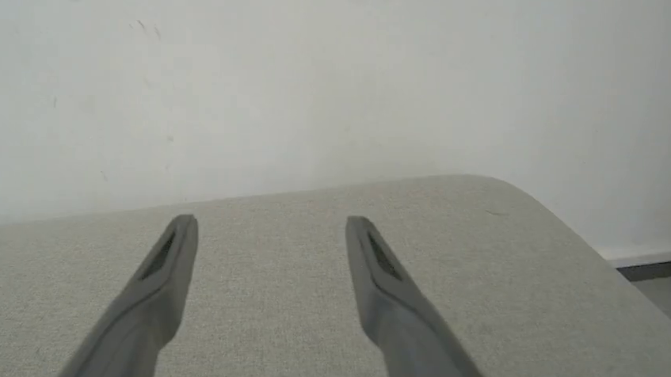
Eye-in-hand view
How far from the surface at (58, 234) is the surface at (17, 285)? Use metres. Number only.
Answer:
0.090
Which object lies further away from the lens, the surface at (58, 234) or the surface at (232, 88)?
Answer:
surface at (232, 88)
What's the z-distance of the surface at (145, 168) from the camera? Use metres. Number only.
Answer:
0.593
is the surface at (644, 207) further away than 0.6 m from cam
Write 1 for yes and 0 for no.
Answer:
1
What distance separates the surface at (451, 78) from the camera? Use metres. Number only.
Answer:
0.590
